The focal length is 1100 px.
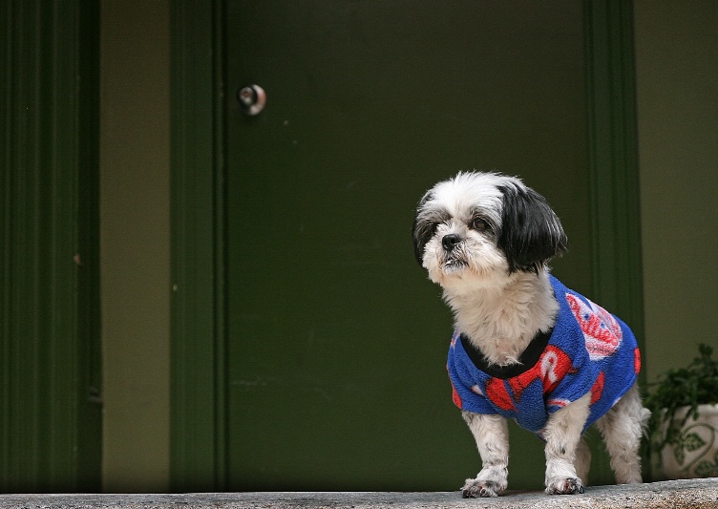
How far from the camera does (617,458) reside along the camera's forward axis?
3.16m

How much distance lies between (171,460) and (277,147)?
133 cm

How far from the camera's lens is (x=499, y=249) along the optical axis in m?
2.68

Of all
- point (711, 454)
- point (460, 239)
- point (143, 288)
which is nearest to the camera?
point (460, 239)

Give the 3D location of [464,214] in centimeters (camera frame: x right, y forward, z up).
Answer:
(26, 270, 10)

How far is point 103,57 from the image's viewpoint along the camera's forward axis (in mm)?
4547

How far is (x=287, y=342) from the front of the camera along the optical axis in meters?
4.49

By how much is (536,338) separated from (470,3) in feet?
7.01

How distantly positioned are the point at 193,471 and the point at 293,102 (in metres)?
1.54

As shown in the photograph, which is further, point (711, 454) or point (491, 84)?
point (491, 84)

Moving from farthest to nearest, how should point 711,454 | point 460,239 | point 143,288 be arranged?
point 143,288
point 711,454
point 460,239

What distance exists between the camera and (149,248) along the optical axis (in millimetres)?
4454

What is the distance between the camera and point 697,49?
4440mm

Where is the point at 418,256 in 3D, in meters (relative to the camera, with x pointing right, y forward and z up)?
(0.15, 2.84, 0.00)

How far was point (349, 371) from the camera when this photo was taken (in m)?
4.45

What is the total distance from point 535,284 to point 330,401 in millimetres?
1815

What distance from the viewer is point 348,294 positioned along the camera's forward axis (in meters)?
4.46

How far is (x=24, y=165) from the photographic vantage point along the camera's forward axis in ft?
13.8

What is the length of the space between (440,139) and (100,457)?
6.11 feet

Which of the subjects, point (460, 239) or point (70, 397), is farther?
point (70, 397)

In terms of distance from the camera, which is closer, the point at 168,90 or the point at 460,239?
the point at 460,239

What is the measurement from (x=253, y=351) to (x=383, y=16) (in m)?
1.47

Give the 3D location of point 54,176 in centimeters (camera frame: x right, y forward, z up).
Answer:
(-116, 423, 30)
